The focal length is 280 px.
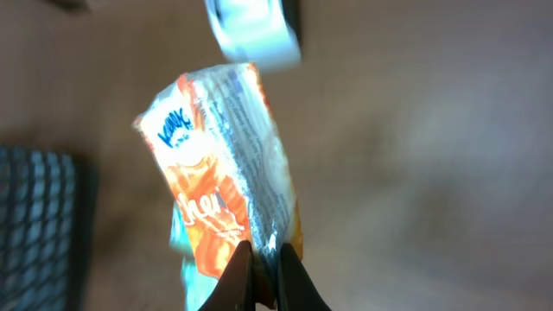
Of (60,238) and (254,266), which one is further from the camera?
(60,238)

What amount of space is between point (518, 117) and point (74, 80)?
785 millimetres

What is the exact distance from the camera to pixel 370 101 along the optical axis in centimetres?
30.8

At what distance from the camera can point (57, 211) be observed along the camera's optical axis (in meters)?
0.478

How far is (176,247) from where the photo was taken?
0.423m

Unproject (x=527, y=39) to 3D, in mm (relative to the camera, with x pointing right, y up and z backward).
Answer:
(226, 102, -248)

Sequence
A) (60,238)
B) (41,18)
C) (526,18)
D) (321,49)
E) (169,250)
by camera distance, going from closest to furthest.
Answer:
(526,18)
(321,49)
(169,250)
(60,238)
(41,18)

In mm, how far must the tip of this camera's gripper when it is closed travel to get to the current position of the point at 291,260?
19

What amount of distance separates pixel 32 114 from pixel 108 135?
35.8cm

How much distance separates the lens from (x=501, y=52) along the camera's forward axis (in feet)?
0.838

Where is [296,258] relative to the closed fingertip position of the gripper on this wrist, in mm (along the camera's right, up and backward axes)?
(7, 5, 16)

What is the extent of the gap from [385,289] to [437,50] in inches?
9.73

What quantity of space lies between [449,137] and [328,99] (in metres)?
0.132

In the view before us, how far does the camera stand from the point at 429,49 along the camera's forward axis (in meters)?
0.285

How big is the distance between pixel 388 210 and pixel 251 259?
0.241 meters

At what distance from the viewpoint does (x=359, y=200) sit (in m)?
0.302

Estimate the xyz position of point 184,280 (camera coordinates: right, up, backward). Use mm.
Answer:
(-131, -185, -408)

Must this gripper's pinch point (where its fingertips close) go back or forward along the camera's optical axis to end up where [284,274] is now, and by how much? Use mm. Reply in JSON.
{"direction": "back", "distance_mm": 24}

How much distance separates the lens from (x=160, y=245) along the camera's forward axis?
1.443 ft

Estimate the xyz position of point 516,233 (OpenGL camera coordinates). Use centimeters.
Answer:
(20.6, -6.8, -23.6)

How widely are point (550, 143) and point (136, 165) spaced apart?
0.541 m

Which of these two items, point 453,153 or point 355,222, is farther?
point 355,222

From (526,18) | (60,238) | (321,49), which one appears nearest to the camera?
(526,18)

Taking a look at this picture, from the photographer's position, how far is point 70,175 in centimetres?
50.2

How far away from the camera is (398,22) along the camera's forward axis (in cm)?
30.2

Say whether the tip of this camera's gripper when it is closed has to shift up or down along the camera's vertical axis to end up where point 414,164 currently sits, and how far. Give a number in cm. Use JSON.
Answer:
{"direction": "up", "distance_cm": 2.4}

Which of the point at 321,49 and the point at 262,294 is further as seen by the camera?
the point at 321,49
